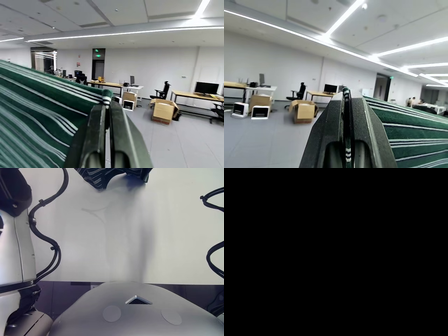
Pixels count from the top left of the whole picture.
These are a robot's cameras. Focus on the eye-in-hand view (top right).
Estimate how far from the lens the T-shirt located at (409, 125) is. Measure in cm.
approx. 14.5 cm
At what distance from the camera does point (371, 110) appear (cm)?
approx. 7.0 cm
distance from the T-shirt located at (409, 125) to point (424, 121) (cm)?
approx. 3.6 cm
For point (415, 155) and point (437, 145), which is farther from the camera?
point (437, 145)
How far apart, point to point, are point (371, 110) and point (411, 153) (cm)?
approx. 13.4 cm
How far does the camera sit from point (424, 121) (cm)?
approx. 15.9 cm
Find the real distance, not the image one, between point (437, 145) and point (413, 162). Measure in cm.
approx. 6.8 cm
